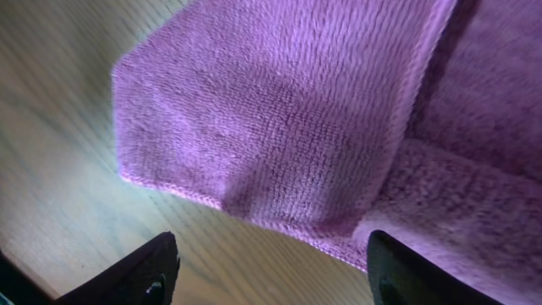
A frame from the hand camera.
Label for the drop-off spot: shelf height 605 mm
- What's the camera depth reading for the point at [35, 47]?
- 151 mm
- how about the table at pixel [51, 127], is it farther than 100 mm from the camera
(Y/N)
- Y
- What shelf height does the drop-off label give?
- 605 mm
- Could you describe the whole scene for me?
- A purple, towel-like cloth lies folded or bunched on a light brown wood-grain surface. Two dark gripper fingers reach in from the bottom edge of the view, close to the cloth.
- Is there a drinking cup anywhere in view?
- No, there isn't.
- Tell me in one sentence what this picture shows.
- It is a close-up of a soft purple cloth on a wooden surface, with two black gripper fingers at the bottom.
